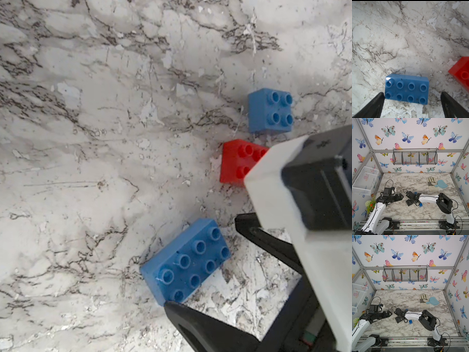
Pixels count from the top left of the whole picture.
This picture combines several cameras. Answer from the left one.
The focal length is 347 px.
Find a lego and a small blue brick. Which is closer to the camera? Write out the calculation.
Lego: at (185, 260), depth ≈ 23.4 cm
Small blue brick: at (271, 110), depth ≈ 28.7 cm
Compare the depths: 23.4 < 28.7
Answer: lego
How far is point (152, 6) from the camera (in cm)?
25.6
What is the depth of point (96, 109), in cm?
23.5
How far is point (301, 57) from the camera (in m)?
0.333
